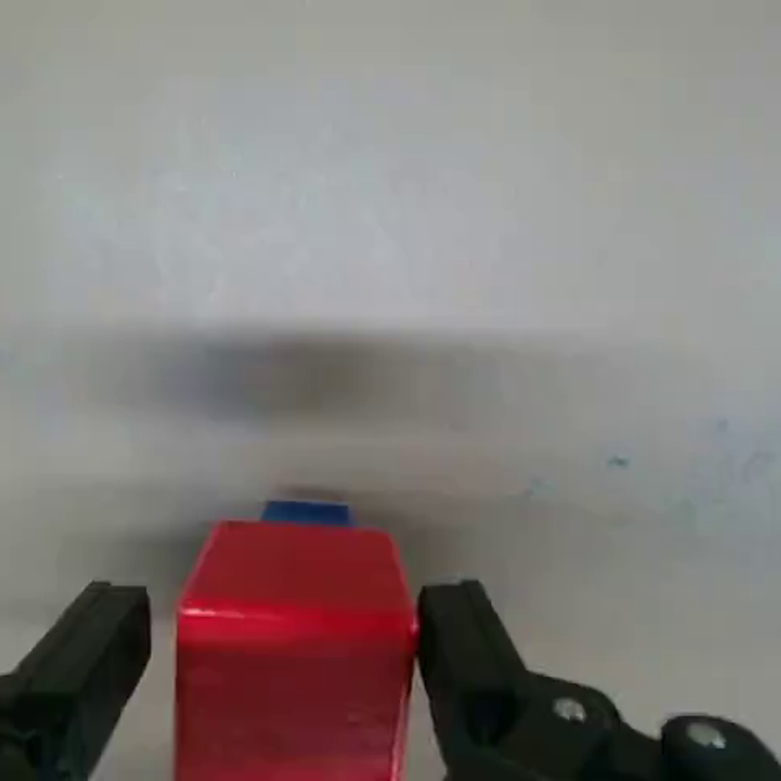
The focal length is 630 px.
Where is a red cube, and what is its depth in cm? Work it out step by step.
Pixel: (319, 684)
Endpoints: (178, 650), (414, 650)
Size in pixels = 414 - 178 = 236 px
Actual size ≈ 4.7 cm
Distance from the camera = focal length * actual size / size in pixels = 630 * 4.7 / 236 = 12.5 cm
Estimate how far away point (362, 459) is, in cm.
23.1
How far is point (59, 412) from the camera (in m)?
0.228
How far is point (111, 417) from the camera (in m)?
0.228
